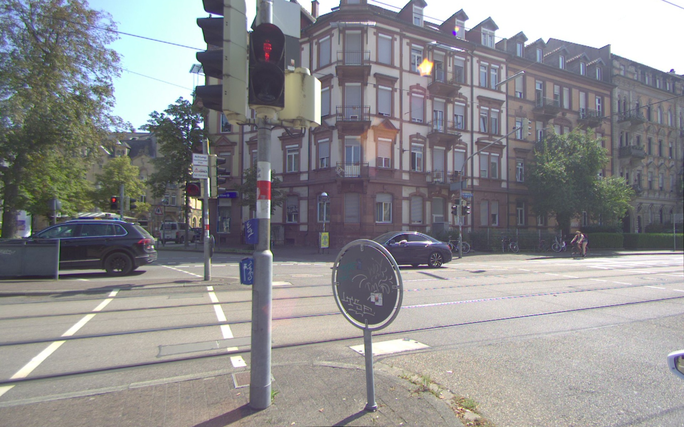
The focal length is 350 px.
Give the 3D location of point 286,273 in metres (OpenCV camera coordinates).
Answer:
(-1.92, 1.84, 11.67)

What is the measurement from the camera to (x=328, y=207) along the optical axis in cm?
2456

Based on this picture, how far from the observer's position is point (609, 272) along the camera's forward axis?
498 inches

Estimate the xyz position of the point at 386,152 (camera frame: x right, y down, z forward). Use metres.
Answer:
(2.99, -4.41, 25.13)

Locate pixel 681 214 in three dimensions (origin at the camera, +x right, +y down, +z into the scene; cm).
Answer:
(3417, -19, 3560)

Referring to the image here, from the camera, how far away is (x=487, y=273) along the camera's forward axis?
1220 cm

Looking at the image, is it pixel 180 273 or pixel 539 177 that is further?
pixel 539 177

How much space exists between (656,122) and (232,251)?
1897 inches

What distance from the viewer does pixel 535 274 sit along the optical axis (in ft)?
38.7

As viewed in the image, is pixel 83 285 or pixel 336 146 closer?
pixel 83 285

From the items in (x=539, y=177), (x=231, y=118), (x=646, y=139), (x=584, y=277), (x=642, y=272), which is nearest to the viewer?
(x=231, y=118)

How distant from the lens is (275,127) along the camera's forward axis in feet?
9.41

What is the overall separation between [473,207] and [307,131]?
27.4 meters

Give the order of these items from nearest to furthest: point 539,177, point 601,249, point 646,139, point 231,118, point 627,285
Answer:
point 231,118 < point 627,285 < point 601,249 < point 539,177 < point 646,139

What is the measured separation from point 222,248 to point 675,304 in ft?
76.5

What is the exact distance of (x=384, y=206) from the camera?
83.8 feet

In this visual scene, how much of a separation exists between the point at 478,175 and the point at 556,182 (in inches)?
221

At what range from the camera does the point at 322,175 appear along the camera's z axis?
82.1ft

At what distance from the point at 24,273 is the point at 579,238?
2518cm

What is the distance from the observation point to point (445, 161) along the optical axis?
27356 millimetres

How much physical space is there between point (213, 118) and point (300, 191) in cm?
2383

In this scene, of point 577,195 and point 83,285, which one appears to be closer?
point 83,285

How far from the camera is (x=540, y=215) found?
105 ft
